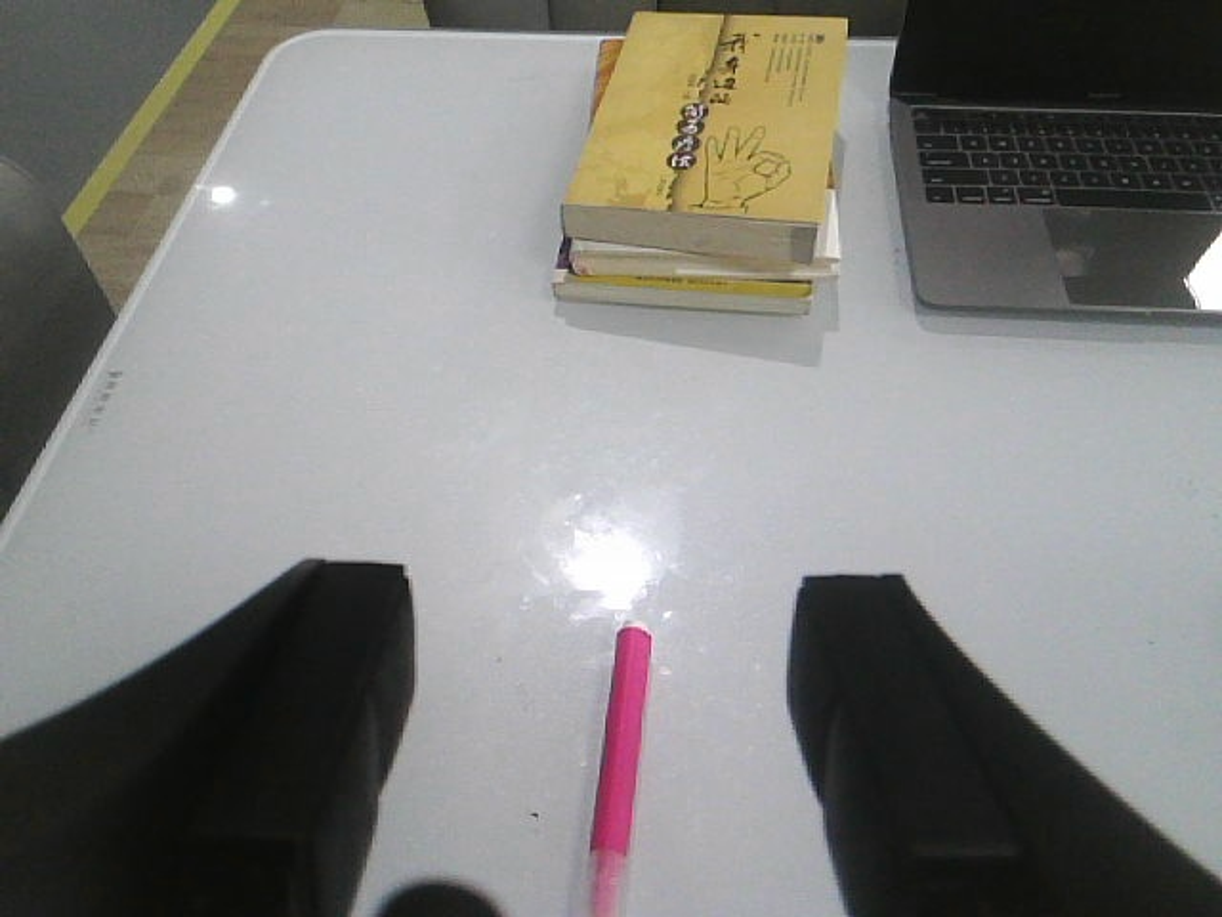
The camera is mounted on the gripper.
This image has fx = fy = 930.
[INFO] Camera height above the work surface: 0.400 m
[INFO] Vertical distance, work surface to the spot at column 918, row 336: 0.000 m
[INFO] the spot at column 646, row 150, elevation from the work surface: 0.063 m
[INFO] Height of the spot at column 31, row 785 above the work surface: 0.331 m
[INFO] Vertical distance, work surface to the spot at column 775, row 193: 0.067 m
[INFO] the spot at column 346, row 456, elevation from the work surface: 0.000 m
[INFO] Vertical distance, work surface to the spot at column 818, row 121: 0.068 m
